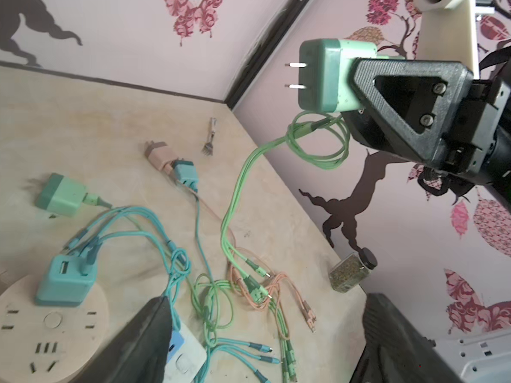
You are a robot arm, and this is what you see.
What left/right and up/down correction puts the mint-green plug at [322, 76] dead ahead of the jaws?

Right 3.5 cm / up 4.7 cm

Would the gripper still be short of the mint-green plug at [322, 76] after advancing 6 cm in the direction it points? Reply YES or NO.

YES

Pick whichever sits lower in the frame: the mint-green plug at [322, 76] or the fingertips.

The fingertips

